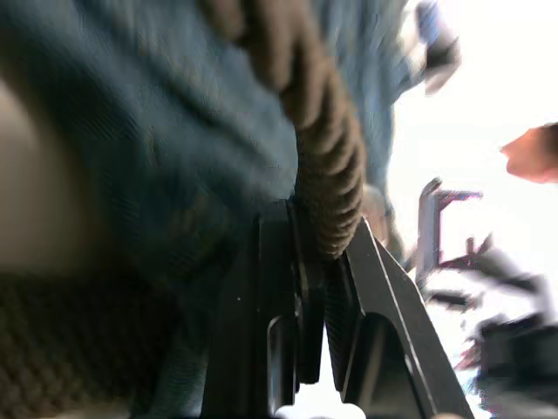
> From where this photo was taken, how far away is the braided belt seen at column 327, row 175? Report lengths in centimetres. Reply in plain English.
Its depth is about 5.7 centimetres.
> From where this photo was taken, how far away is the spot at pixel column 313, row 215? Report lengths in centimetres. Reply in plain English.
Its depth is about 6.3 centimetres.
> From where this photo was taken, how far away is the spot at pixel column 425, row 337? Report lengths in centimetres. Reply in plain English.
Its depth is about 5.8 centimetres.
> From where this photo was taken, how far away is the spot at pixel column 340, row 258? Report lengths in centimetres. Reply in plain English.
Its depth is about 6.6 centimetres.
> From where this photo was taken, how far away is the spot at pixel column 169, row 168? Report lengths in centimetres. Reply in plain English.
Its depth is about 9.1 centimetres.
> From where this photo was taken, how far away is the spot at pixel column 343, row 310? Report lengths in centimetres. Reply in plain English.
Its depth is about 6.2 centimetres.
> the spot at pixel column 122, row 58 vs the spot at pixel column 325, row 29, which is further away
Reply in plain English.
I'd go with the spot at pixel column 325, row 29.
